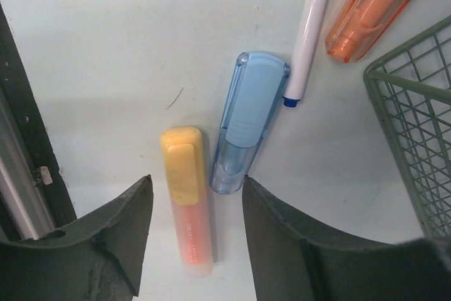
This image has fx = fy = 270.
Question: If the yellow highlighter @ (181,139) slid into the blue highlighter @ (260,75), which way would the blue highlighter @ (260,75) get knocked from the camera's view, left or right?
Answer: right

Question: Tallying items from right to left across the image, does the blue highlighter @ (260,75) get tallied before the yellow highlighter @ (181,139)?
Answer: yes

Question: To drag a selection box from the center of the blue highlighter @ (260,75) to the center of the yellow highlighter @ (181,139) in top-origin pixel coordinates, would the y displacement be negative or positive?
Answer: positive

Question: If y increases upward from the bottom of the image, is the y of the yellow highlighter @ (181,139) minus the y of the blue highlighter @ (260,75) negative or positive?
Answer: negative

